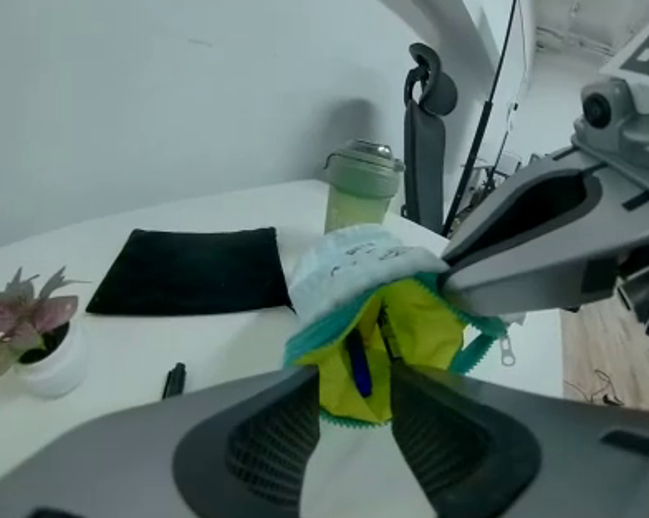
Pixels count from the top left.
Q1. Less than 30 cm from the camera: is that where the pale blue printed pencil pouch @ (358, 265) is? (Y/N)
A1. Y

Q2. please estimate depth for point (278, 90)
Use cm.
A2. It's 51.4 cm away.

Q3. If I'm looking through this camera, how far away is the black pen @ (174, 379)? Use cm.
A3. About 15.7 cm.

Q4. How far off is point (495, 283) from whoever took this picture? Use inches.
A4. Maybe 3.4 in.

